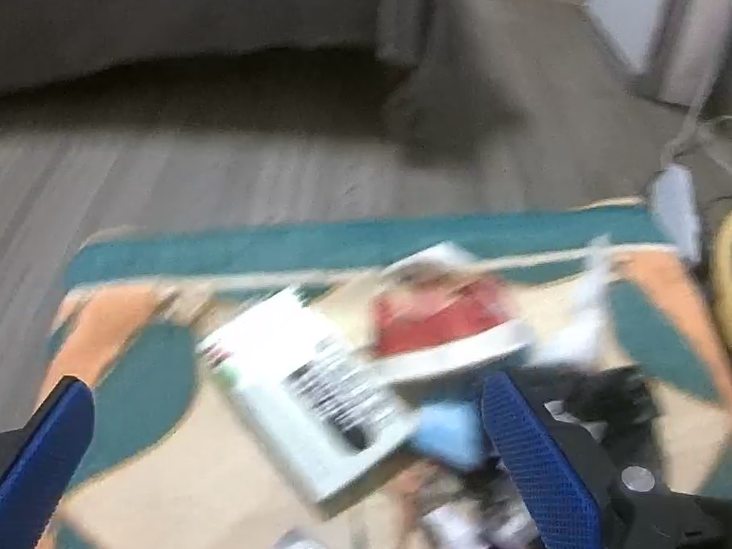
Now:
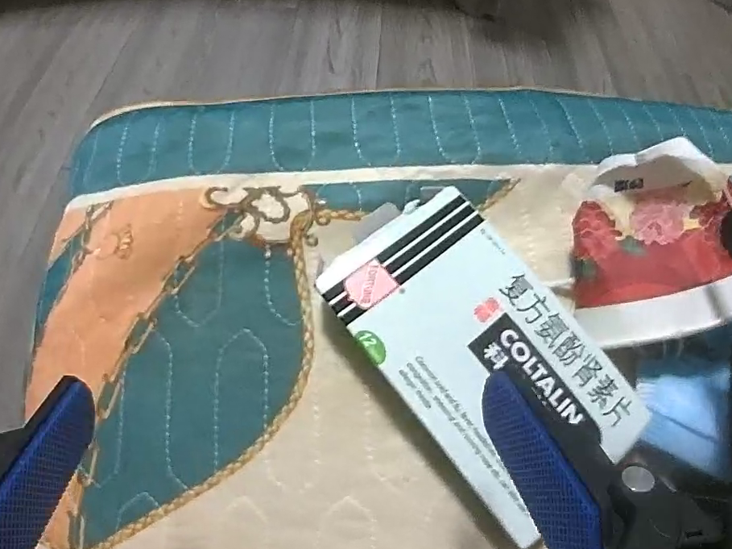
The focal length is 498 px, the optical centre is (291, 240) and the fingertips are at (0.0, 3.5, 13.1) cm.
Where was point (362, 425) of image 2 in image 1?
[228, 426]
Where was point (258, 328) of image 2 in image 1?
[171, 371]
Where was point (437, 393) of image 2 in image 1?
[276, 410]
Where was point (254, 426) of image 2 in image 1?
[165, 425]
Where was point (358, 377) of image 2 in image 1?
[227, 399]
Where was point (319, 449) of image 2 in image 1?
[201, 440]
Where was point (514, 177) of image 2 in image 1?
[343, 278]
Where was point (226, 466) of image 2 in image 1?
[147, 448]
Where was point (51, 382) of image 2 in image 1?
[53, 385]
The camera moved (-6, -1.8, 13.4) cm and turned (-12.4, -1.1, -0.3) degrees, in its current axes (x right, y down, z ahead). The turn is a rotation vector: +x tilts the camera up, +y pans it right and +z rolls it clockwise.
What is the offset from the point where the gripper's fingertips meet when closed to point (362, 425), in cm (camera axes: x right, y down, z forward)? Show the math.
Match in image 1: (228, 426)
Lens distortion: too large to triangulate
Depth by eye ≈ 17.3 cm
Right of the camera ≈ 2.6 cm
Down from the camera ≈ 6.8 cm
From the fingertips = (right, down, depth) - fingertips = (2.6, 6.8, 17.3) - (0.0, 3.5, 13.1) = (2.6, 3.3, 4.2) cm
Between the fingers? no
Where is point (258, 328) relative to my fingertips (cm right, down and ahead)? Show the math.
Match in image 1: (171, 371)
Lens distortion: too large to triangulate
Depth by eye ≈ 19.2 cm
Right of the camera = (x - centre x) * depth / focal length = (258 - 291) * 19.2 / 498 = -1.3 cm
Down from the camera = (y - centre y) * depth / focal length = (328 - 240) * 19.2 / 498 = 3.4 cm
From the fingertips = (right, down, depth) - fingertips = (-1.3, 3.4, 19.2) - (0.0, 3.5, 13.1) = (-1.3, -0.1, 6.1) cm
Between the fingers? no
